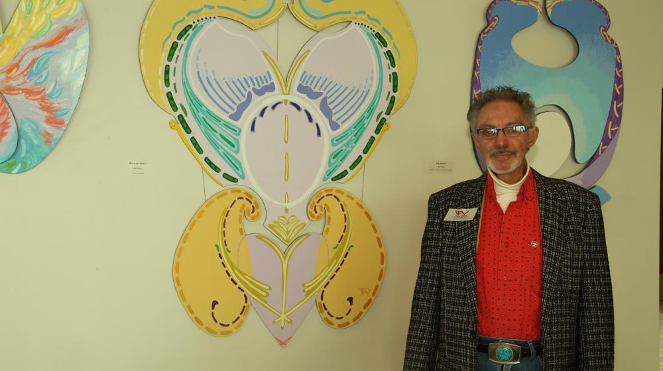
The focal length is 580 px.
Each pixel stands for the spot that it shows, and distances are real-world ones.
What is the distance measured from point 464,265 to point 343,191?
2.17ft

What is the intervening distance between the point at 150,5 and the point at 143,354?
4.33 feet

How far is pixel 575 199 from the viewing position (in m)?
2.02

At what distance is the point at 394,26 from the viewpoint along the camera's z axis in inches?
100

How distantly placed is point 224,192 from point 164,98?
0.42 metres

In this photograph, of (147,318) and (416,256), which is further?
(416,256)

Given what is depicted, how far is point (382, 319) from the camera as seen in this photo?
254cm

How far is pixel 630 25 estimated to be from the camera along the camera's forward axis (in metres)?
2.96

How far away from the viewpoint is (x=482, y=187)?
2.12 metres

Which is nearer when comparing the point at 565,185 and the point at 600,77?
the point at 565,185

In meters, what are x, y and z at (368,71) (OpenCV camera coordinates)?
(0.16, -0.49, 2.51)

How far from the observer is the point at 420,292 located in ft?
6.86

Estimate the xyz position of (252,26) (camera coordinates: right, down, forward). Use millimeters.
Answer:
(-316, -637, 2322)

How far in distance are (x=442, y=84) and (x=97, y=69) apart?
1457mm

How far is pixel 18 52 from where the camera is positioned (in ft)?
6.64

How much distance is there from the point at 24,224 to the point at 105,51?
0.68 meters

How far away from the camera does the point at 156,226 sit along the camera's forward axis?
2.21 m

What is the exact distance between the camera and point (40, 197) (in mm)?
2070

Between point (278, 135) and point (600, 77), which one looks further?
point (600, 77)

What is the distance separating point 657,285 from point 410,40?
1.78 m

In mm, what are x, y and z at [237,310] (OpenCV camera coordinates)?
(-374, 495, 2303)
